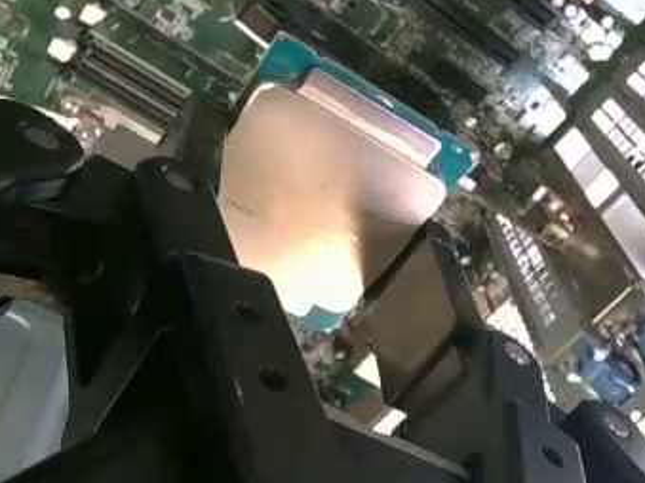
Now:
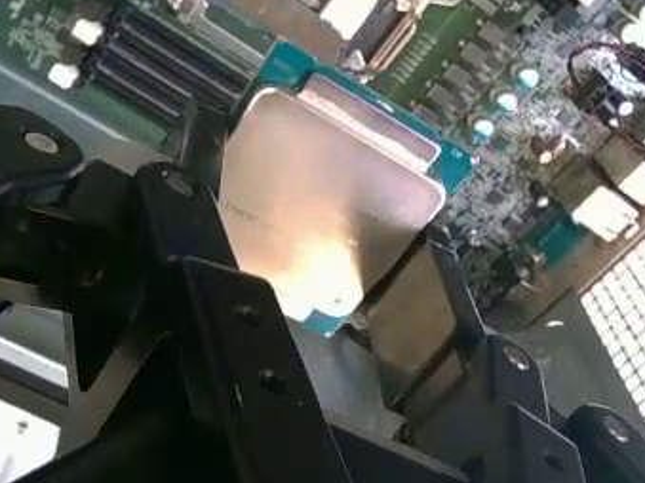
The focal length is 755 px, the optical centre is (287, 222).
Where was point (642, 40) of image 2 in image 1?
hidden
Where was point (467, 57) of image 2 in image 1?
hidden
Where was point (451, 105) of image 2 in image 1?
hidden
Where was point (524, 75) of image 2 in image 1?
hidden
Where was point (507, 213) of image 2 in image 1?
[316, 360]
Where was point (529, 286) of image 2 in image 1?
hidden
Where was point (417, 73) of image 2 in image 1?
hidden
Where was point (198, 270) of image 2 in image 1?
on the gripper
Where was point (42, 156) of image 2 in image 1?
on the gripper
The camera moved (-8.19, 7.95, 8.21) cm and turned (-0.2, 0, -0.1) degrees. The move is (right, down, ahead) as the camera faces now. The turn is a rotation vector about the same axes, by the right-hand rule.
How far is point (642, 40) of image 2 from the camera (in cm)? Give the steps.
Same point in image 1: hidden, so can't triangulate
Depth ≈ 29.1 cm
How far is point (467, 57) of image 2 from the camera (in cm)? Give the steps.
Same point in image 1: hidden, so can't triangulate
Depth ≈ 29.2 cm
